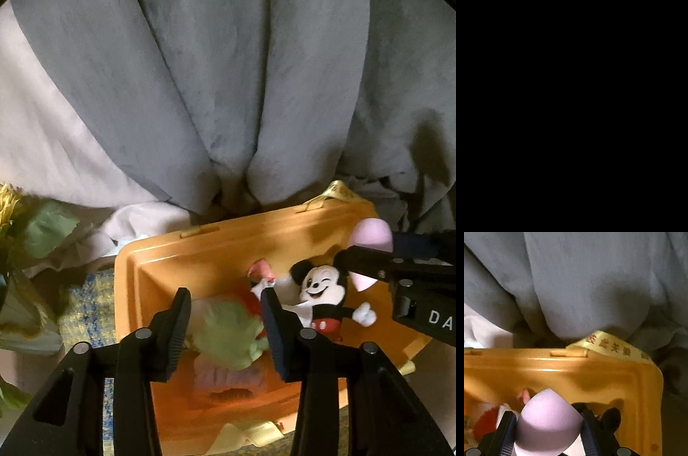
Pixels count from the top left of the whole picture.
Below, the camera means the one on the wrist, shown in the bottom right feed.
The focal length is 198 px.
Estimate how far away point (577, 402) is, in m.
0.25
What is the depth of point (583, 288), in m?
0.18
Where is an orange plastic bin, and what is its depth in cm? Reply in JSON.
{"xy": [545, 364], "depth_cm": 20.3}
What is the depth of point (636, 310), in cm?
20.6
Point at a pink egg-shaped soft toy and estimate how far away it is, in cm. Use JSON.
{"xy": [545, 424], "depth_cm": 9.9}
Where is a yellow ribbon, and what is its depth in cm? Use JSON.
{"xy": [612, 346], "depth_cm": 17.0}
